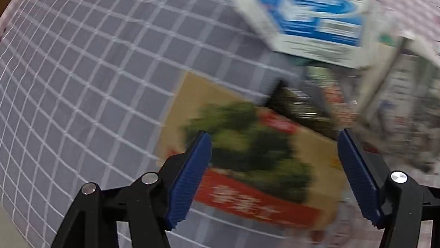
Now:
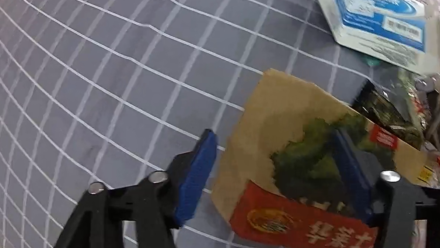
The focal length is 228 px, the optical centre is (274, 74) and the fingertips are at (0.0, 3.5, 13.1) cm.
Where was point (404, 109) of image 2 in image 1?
[318, 100]
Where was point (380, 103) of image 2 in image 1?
[292, 96]
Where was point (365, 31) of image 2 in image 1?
[298, 36]
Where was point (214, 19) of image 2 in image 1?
[171, 36]
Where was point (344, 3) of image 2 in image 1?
[280, 14]
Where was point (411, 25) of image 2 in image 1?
[349, 24]
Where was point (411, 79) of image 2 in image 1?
[337, 74]
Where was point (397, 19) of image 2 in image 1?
[335, 20]
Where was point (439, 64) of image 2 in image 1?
[373, 57]
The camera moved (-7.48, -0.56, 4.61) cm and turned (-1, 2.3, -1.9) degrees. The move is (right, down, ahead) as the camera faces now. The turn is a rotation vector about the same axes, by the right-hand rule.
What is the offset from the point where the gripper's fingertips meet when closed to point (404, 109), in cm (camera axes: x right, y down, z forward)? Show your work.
In image 1: (318, 100)
Lens distortion: too large to triangulate
Depth by eye: about 17.0 cm
Right of the camera: about 11.0 cm
Down from the camera: about 3.0 cm
Offset = (right, down, depth) - fingertips = (11.0, 3.0, 17.0) - (0.0, 3.5, 13.1) = (11.0, -0.5, 3.9) cm
If I closed now, would that point be between the fingertips? no
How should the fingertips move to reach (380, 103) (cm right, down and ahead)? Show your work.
In image 1: (292, 96)
Lens distortion: too large to triangulate
Depth by eye: about 16.6 cm
Right of the camera: about 8.4 cm
Down from the camera: about 2.3 cm
Offset = (right, down, depth) - fingertips = (8.4, 2.3, 16.6) - (0.0, 3.5, 13.1) = (8.4, -1.2, 3.5) cm
If I closed now, would that point be between the fingertips? no
